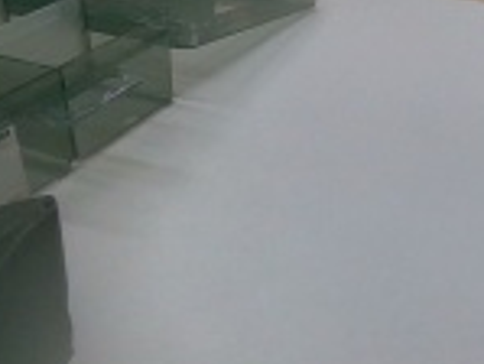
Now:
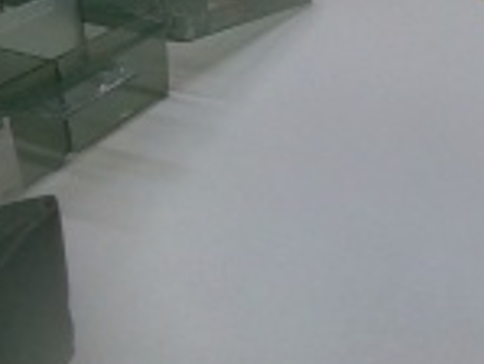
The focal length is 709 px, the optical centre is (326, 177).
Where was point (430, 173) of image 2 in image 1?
[432, 177]
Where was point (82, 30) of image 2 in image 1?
[87, 39]
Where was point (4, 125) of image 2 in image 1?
[10, 132]
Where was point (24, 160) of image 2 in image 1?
[30, 168]
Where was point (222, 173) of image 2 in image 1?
[226, 179]
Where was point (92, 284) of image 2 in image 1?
[97, 289]
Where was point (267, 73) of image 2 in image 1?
[271, 78]
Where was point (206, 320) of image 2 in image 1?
[209, 324]
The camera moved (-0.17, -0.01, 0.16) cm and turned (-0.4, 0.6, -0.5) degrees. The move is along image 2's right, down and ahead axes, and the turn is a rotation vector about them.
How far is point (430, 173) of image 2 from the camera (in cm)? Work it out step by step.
In image 1: (432, 177)
Lens distortion: small
Corrected for the turn = (432, 177) rotated by (0.4, -0.6, 0.5) degrees = (424, 173)
Shift in x = 424 - 430 = -6 px, too small to triangulate
Estimated depth ≈ 26.0 cm
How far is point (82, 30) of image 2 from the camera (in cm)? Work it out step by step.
In image 1: (87, 39)
Lens distortion: small
Corrected for the turn = (87, 39) rotated by (0.4, -0.6, 0.5) degrees = (80, 31)
Shift in x = 80 - 82 = -2 px, too small to triangulate
Estimated depth ≈ 31.3 cm
